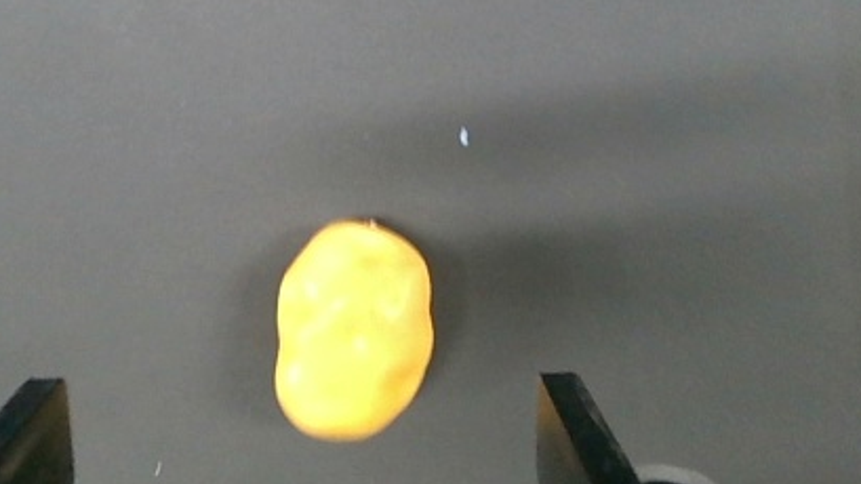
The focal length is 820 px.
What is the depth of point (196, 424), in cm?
39.1
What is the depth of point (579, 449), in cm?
12.2
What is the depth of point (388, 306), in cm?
33.8
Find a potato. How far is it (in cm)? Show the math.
Pixel: (352, 331)
Edges: (354, 219), (354, 440)
Span in pixels = 440 - 219 = 221 px
Physical span ≈ 9.3 cm
Depth = focal length × physical span / span in pixels = 820 × 9.3 / 221 = 34.5 cm
